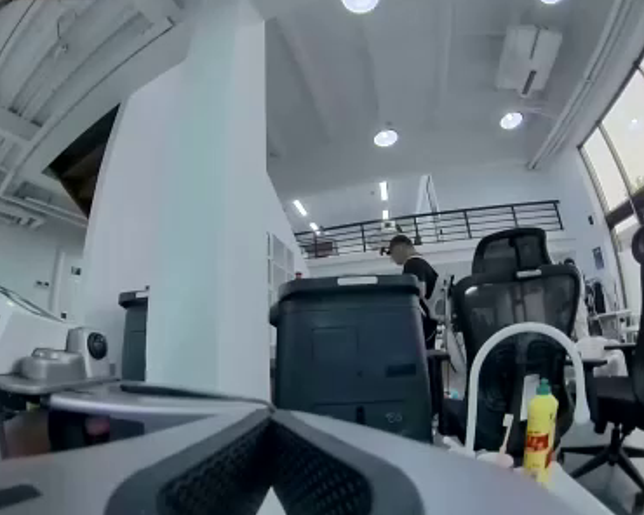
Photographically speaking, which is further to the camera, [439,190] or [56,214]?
[439,190]

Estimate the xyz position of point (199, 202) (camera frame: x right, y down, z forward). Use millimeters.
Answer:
(-276, -131, 558)

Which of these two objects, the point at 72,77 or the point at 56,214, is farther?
the point at 56,214

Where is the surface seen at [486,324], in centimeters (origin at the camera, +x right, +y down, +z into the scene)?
(58.4, 22.1, 85.3)

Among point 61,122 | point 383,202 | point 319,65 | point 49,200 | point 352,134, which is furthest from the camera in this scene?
point 383,202

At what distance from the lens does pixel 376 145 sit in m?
5.670

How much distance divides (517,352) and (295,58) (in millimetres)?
4851

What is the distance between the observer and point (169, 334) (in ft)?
1.594

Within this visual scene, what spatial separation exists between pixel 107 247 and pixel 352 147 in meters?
5.551

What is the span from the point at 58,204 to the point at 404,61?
17.660 ft

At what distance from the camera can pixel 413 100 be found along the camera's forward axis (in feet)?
15.294

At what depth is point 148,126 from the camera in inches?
49.97

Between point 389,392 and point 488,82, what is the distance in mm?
5662

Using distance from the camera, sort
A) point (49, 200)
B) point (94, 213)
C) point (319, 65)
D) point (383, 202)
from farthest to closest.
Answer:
point (383, 202) → point (319, 65) → point (49, 200) → point (94, 213)

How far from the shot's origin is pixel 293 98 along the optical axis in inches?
179.26

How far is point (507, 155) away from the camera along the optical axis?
5.511 metres

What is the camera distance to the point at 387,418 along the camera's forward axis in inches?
30.08

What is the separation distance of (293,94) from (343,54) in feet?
3.762

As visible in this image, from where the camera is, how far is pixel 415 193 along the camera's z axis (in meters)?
6.415

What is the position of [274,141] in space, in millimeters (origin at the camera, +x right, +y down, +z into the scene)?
(-970, -2508, 5422)

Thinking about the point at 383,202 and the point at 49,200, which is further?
the point at 383,202

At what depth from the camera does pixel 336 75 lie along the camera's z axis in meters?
4.211

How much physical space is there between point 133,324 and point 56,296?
2944 mm
